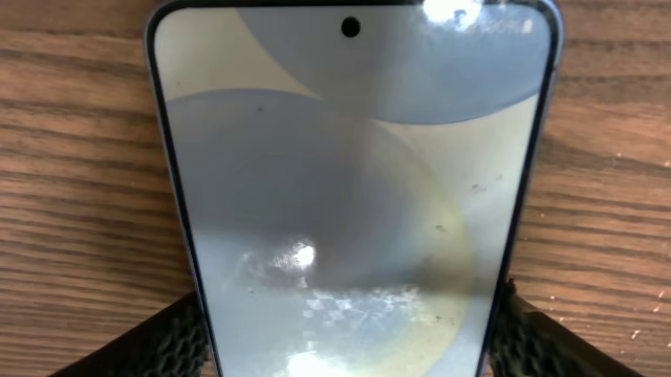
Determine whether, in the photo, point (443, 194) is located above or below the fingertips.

above

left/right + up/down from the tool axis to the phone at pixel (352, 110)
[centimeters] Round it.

right: 0, up: 6

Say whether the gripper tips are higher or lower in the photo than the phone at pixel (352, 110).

lower

